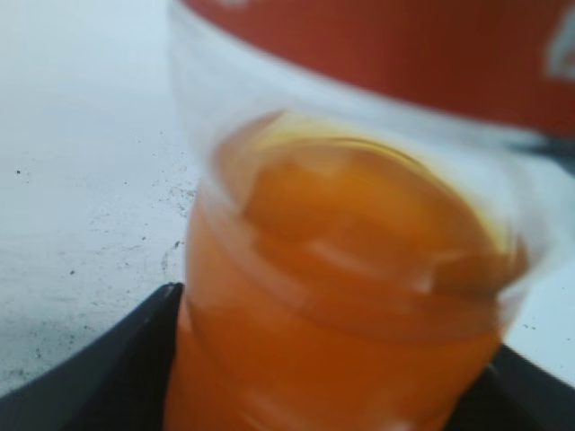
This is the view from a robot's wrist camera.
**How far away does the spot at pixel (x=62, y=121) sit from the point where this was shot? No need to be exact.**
10 inches.

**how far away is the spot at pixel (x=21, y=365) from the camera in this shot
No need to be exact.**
5 inches.

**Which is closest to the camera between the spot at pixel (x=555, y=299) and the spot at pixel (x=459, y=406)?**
The spot at pixel (x=459, y=406).

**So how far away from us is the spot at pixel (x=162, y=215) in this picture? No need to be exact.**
8 inches.

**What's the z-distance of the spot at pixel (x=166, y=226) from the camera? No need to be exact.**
8 inches.

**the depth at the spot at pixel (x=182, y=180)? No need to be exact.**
9 inches.

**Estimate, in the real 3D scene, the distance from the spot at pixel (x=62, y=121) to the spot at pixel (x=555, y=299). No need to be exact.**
10 inches.

